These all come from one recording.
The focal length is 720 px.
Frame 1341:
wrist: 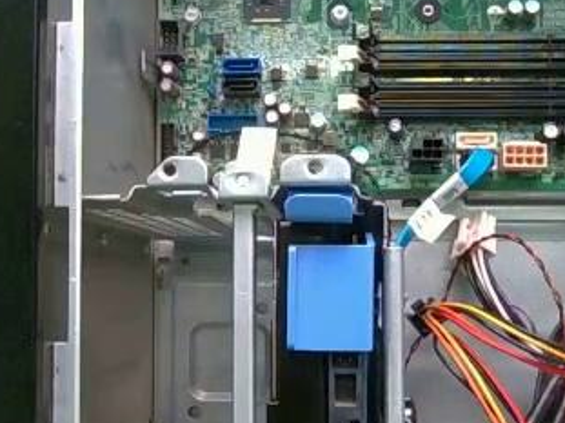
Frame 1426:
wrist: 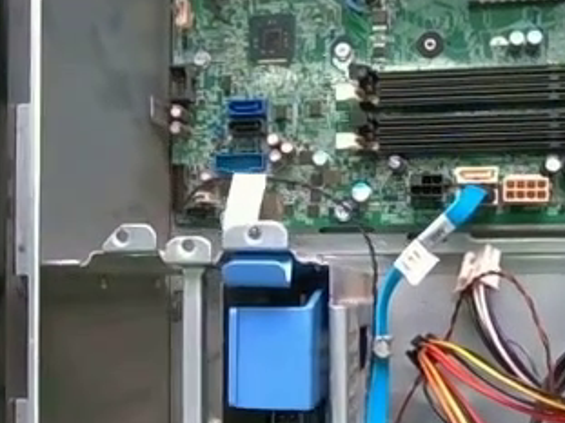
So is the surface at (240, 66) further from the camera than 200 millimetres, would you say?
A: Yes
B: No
A
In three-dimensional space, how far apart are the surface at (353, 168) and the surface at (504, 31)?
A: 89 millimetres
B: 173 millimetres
A
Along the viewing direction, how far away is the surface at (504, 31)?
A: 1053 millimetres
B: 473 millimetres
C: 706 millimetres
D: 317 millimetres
D
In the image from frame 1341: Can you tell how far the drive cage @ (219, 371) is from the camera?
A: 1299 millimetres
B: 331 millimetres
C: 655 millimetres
B
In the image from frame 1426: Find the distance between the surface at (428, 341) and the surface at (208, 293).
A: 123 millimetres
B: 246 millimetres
A
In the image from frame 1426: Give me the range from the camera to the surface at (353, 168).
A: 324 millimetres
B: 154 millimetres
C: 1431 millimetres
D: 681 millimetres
A
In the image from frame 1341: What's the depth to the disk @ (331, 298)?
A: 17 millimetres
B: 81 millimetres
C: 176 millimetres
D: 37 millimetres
C
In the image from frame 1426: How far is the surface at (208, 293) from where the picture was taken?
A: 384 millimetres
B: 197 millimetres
B
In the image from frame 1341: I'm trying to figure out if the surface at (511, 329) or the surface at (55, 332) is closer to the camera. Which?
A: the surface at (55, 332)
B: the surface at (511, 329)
A
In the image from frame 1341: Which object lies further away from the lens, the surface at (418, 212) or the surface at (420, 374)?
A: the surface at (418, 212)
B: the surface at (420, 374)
B
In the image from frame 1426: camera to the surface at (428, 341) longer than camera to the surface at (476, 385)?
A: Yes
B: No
A
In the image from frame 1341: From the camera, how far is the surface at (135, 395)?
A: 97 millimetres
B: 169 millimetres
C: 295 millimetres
C
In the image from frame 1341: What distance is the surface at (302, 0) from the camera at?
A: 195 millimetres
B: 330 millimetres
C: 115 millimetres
B
